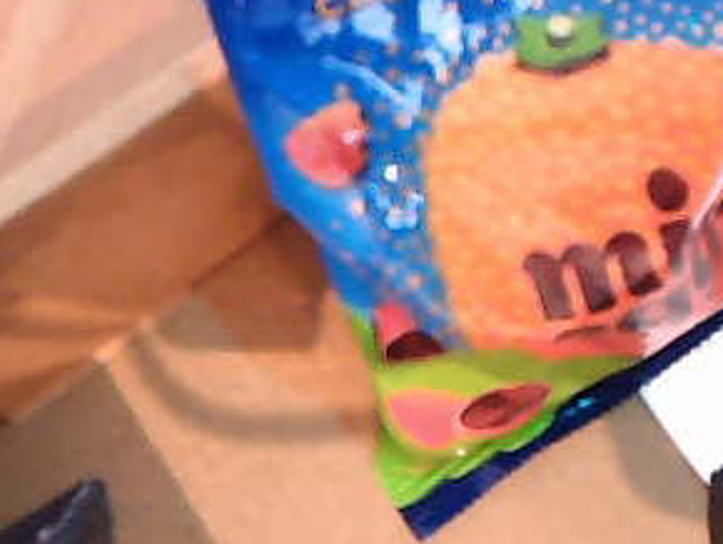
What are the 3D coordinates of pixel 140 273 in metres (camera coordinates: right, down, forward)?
(-0.033, 0.000, 0.171)

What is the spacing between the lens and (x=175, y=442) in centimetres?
18.2

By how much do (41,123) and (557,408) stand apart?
0.334 ft

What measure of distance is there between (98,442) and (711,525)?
0.098 m

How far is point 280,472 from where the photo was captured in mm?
180

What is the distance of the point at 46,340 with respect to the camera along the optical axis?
169 mm

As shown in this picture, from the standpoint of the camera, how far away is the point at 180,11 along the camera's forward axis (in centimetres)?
19.9

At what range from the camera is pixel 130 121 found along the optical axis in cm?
13.5

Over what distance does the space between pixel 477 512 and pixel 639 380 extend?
0.033 metres

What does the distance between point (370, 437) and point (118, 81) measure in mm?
77

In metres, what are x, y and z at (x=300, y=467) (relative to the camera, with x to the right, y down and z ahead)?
(-0.010, 0.031, 0.180)

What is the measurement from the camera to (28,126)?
0.652ft

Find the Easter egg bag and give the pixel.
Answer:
(552,78)

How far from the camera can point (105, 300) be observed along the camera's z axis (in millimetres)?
171

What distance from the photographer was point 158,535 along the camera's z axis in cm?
18.0
